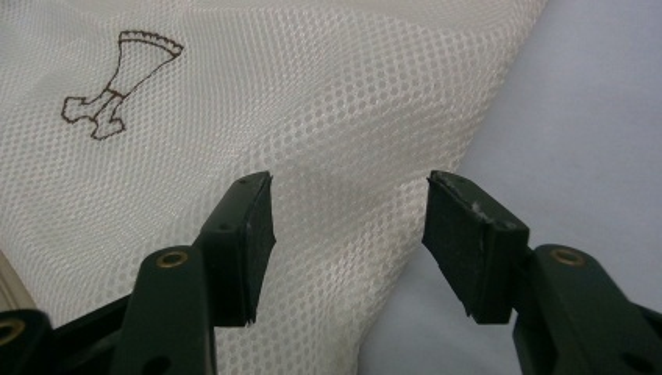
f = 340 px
The surface at (71, 328) is how far from the camera (m)?
0.062
Measure how far the mat located at (594, 117) and the emblem located at (117, 82) are from each other. (in m)
0.249
Where along the depth axis is the mat located at (594, 117), counting from the camera (m)?
0.145
Is the surface at (631, 261) further away from the camera than the surface at (247, 57)? Answer yes or no.
no
What's the distance to the emblem located at (117, 82) from the camera position (m)?
0.201
what is distance of the surface at (25, 39) to the camera
(in m)
0.237
Report the depth value at the surface at (523, 266). (in m)
0.072
Estimate the distance between the camera and the surface at (603, 116). (in m)
0.144
